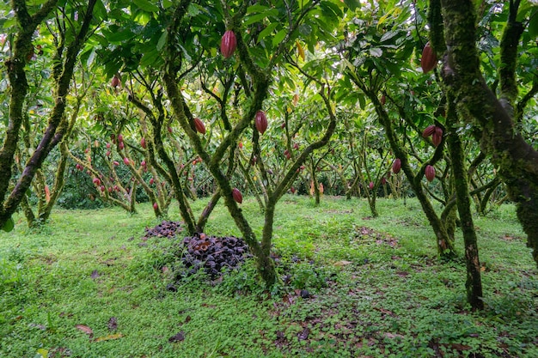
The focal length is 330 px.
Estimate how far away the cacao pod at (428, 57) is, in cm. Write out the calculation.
Endpoints: (427, 42), (432, 70)
Actual size ≈ 14.3 cm
Size in pixels = √((432 - 427)² + (70 - 42)²) = 28 px
Depth = focal length × actual size / size in pixels = 330 × 14.3 / 28 = 168.5 cm
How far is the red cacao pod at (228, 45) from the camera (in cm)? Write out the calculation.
Endpoints: (231, 30), (226, 58)
Actual size ≈ 15.6 cm
Size in pixels = √((231 - 226)² + (58 - 30)²) = 28 px
Depth = focal length × actual size / size in pixels = 330 × 15.6 / 28 = 183.9 cm
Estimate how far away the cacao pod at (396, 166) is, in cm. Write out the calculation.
Endpoints: (398, 158), (395, 174)
Actual size ≈ 14.8 cm
Size in pixels = √((398 - 395)² + (174 - 158)²) = 16 px
Depth = focal length × actual size / size in pixels = 330 × 14.8 / 16 = 305.2 cm
